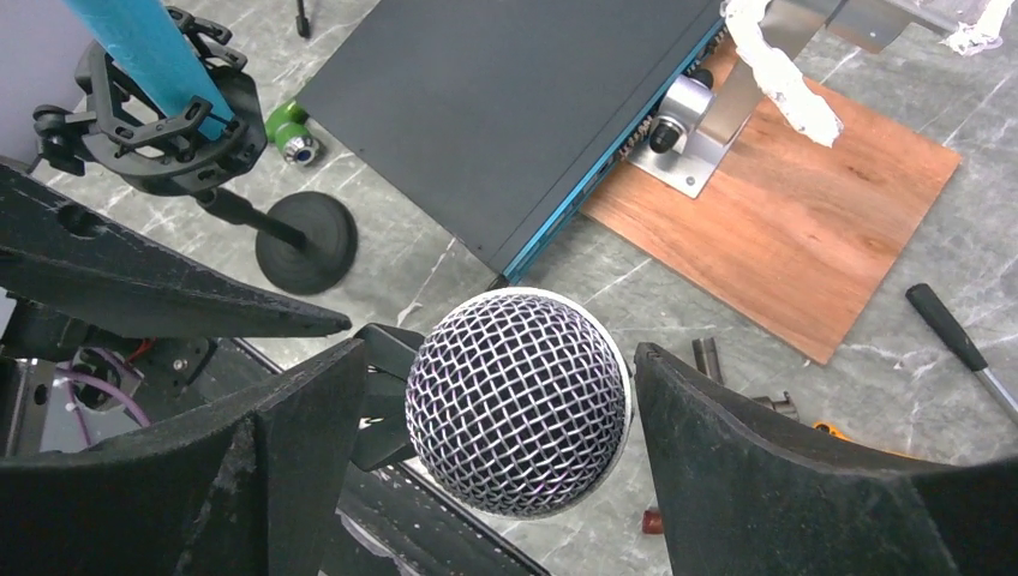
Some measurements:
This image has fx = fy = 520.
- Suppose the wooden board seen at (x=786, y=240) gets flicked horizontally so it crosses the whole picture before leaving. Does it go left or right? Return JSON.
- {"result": "left"}
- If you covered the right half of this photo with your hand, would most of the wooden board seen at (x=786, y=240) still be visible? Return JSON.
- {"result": "no"}
